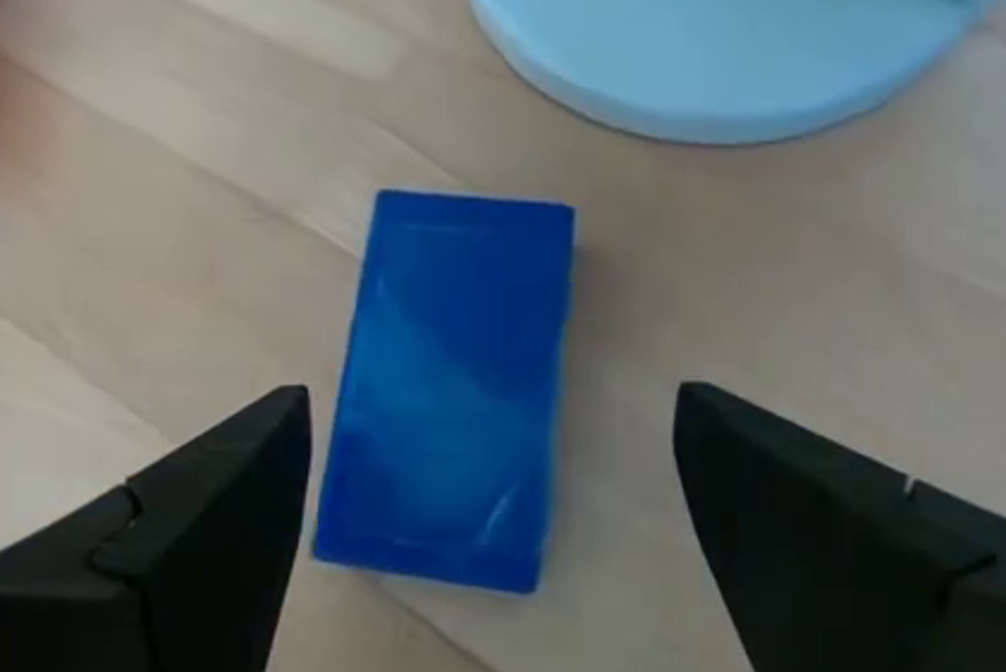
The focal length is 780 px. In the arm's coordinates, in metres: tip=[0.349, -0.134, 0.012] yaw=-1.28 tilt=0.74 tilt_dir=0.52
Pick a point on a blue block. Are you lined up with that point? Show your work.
Blue block: pixel (450, 381)
Where the gripper would land if lowered straight down: (510, 428)
Gap right in the image ≈ -0.009 m
Gap up in the image ≈ 0.007 m
Image right, in the arm's axes = (cos(yaw), sin(yaw)) = (cos(-1.28), sin(-1.28)) = (0.287, -0.958)
Image up, in the arm's axes = (-sin(yaw), cos(yaw)) = (0.958, 0.287)
Move = gap right × image right + gap up × image up = -0.009 × (0.287, -0.958) + 0.007 × (0.958, 0.287) = (0.004, 0.011) m
New position = tip + move = (0.349, -0.134) + (0.004, 0.011) = (0.353, -0.123) m
Length of the move = √(0.004² + 0.011²) = 0.012 m
Lined up (within 0.02 m)? 0.012 < 0.02, so yes
